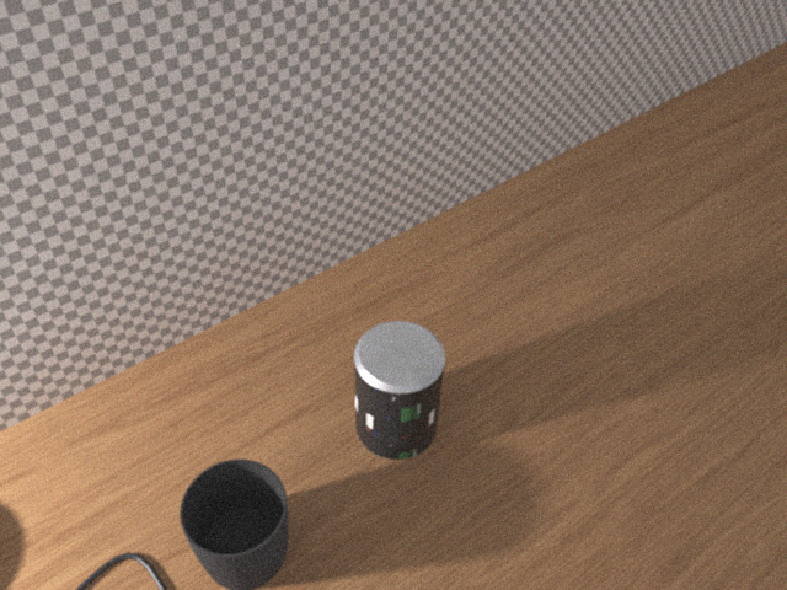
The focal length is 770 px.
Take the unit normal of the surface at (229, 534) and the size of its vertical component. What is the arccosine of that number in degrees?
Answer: Roughly 0°
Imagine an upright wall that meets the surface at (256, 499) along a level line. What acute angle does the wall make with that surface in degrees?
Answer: Roughly 6°
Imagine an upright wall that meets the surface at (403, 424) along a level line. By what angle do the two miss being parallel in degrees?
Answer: Roughly 0°
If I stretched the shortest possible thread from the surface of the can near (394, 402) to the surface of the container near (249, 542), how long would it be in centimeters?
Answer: Roughly 9.4 centimetres
